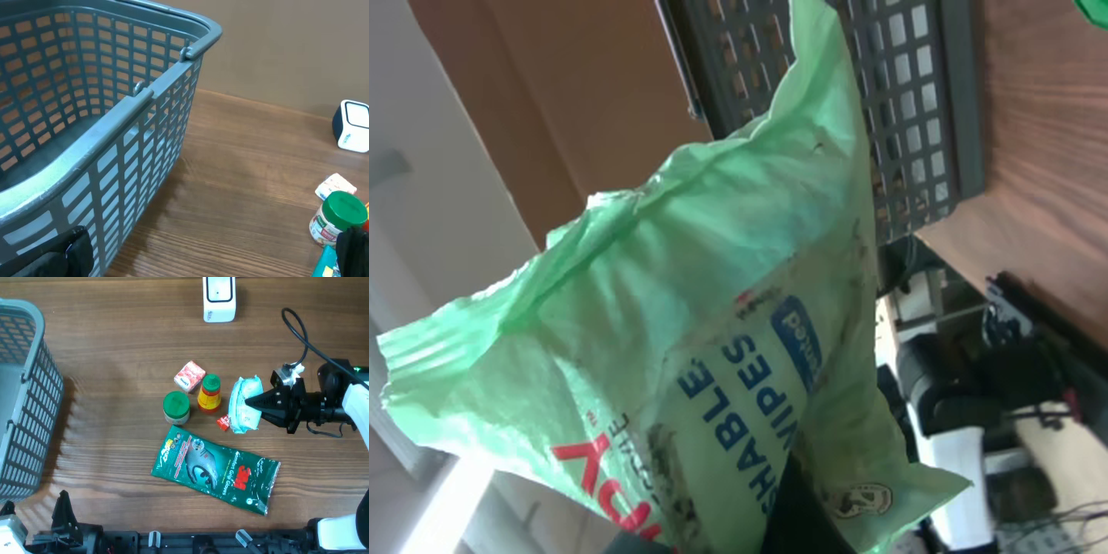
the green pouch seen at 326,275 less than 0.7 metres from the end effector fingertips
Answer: Yes.
